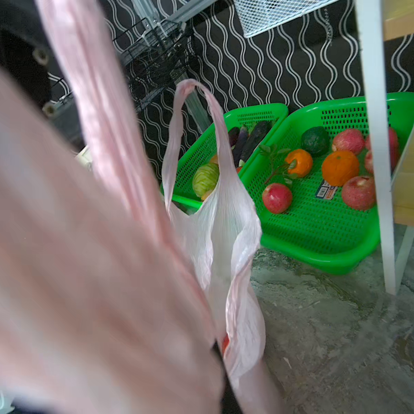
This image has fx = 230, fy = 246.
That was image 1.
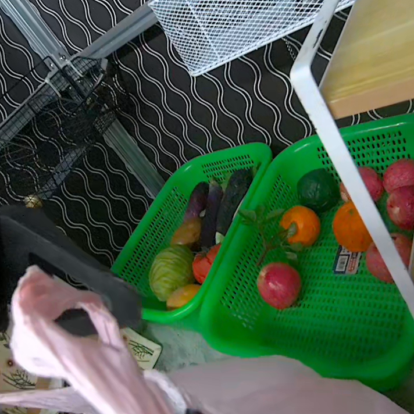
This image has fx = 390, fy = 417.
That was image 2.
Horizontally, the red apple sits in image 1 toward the right.
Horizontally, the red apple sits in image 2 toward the right.
